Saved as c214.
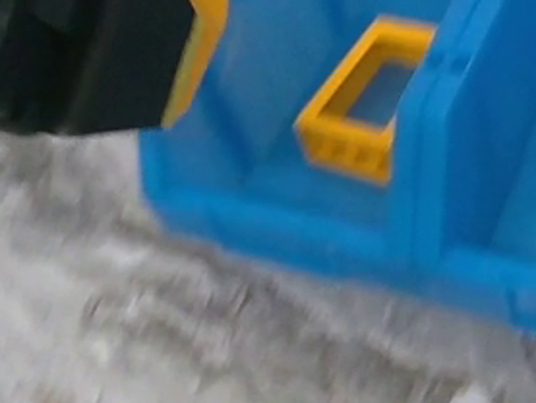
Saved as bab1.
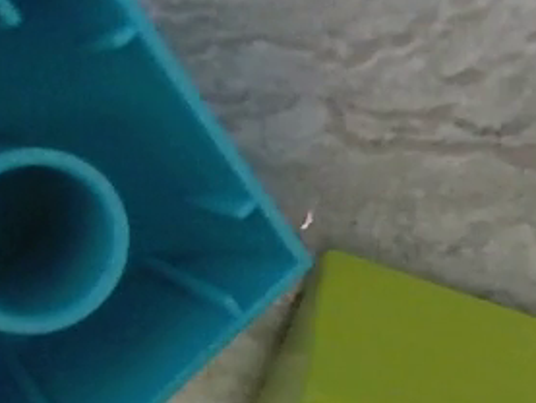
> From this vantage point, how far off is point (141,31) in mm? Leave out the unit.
54
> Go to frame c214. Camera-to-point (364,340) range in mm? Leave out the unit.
369
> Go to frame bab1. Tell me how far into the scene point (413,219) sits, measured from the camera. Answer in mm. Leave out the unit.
72
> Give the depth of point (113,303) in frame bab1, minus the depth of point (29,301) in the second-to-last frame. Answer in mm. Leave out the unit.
-383
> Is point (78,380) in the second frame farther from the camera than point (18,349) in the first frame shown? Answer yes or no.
No
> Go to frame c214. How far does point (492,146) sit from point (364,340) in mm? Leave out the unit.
112
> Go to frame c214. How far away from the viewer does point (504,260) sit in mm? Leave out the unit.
309
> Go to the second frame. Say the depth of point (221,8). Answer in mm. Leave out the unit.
64
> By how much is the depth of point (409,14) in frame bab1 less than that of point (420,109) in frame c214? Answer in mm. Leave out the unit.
237
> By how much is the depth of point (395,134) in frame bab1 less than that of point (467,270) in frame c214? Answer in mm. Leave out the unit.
243
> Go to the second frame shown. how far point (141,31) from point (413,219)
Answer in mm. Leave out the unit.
32
